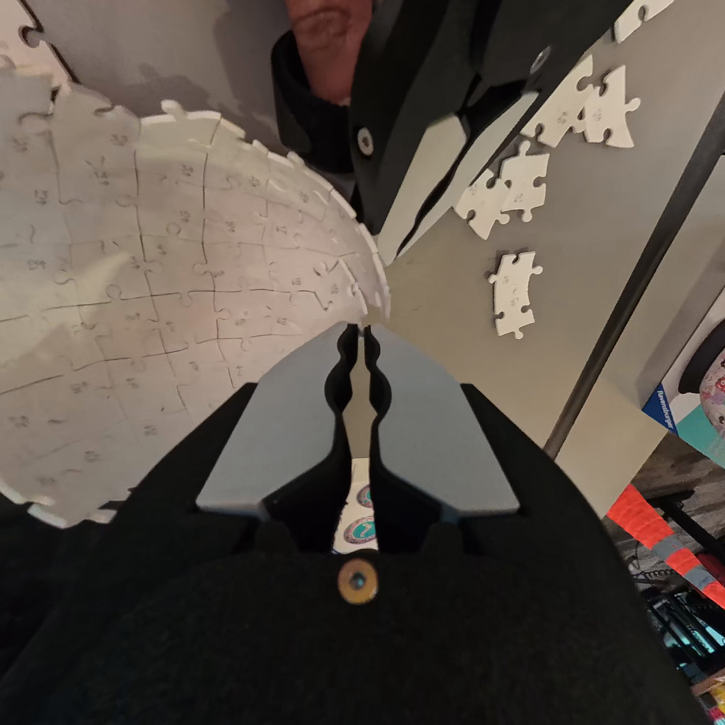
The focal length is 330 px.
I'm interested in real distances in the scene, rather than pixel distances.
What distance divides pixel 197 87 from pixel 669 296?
0.349 metres

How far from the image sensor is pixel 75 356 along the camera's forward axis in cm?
12.2

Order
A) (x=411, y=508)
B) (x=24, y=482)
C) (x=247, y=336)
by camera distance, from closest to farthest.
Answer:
(x=411, y=508) → (x=24, y=482) → (x=247, y=336)

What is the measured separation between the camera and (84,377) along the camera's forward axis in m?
0.124

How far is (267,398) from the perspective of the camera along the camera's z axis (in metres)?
0.088

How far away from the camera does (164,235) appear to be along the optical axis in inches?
5.07

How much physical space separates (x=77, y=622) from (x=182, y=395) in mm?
112

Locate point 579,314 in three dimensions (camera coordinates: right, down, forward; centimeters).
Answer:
(16.7, -3.8, 25.0)

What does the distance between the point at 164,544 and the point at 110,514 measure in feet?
0.233

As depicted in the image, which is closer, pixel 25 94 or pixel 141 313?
pixel 25 94

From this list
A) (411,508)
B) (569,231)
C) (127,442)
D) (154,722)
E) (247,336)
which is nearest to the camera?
(154,722)

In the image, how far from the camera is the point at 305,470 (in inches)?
2.76

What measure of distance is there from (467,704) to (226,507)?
0.047 metres

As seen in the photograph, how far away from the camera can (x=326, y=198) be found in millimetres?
108

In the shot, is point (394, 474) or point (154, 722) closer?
point (154, 722)

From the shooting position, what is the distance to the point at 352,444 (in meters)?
0.264

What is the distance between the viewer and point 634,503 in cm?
148.1

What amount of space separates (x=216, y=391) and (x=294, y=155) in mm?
109

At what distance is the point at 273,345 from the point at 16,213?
0.095m

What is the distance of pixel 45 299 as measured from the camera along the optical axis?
113 mm

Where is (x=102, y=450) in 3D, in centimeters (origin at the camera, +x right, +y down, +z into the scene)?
(-9.3, 3.1, 11.8)

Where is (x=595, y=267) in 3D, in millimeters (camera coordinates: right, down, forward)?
(164, -67, 230)

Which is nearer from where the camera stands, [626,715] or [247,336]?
[626,715]
